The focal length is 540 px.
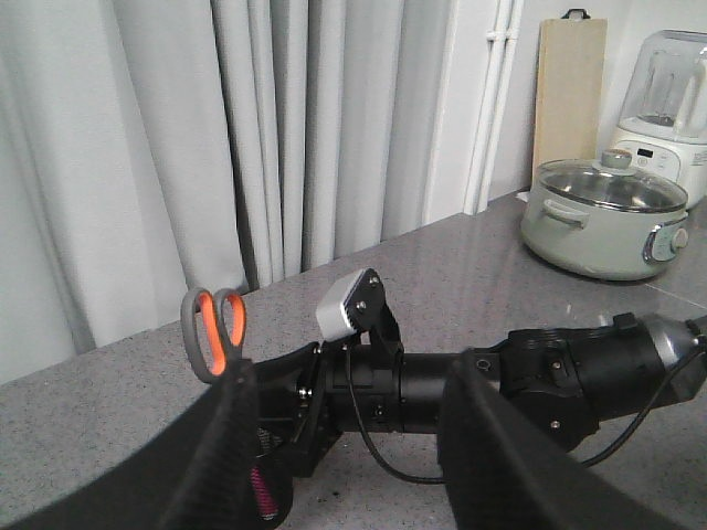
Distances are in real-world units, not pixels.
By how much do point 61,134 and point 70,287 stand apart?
0.621ft

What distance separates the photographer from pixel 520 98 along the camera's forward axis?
1.145 meters

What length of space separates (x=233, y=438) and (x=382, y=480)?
0.472 meters

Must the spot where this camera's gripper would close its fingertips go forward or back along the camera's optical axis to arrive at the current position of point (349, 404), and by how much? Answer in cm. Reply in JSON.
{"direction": "forward", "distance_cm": 25.6}

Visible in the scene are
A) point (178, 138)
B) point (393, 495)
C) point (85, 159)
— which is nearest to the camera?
point (393, 495)

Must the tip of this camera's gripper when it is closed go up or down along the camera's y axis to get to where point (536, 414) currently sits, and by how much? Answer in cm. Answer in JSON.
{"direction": "down", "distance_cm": 7.5}

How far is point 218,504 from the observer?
83mm

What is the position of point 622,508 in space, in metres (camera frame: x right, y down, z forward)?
(0.032, 0.032, 0.066)

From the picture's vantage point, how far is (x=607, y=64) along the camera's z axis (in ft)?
4.315

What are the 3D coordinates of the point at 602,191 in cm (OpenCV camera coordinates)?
(41.5, -8.6, 91.7)

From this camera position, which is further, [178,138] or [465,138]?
[465,138]

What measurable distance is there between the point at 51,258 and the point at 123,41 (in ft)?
0.821

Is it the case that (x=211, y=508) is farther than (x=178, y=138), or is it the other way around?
(x=178, y=138)

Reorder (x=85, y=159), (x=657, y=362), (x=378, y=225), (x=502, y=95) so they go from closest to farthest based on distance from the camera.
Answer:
(x=657, y=362), (x=85, y=159), (x=378, y=225), (x=502, y=95)

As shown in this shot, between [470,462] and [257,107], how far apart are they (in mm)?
660

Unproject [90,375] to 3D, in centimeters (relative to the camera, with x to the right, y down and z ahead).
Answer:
(-29.7, 14.9, 61.7)

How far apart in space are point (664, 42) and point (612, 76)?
0.195 m

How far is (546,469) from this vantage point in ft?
0.245

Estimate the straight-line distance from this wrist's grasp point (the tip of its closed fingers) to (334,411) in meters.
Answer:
0.273

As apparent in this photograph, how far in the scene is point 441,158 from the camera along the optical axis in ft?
3.339

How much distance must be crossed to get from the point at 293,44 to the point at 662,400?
576 millimetres

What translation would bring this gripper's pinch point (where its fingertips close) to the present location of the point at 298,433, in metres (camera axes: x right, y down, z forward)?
(-0.037, 0.095, 0.252)

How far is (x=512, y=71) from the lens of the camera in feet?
3.503

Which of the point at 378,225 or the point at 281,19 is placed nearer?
the point at 281,19

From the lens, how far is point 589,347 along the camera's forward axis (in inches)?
13.94

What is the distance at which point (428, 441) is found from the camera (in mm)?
567

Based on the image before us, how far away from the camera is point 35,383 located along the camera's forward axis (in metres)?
0.601
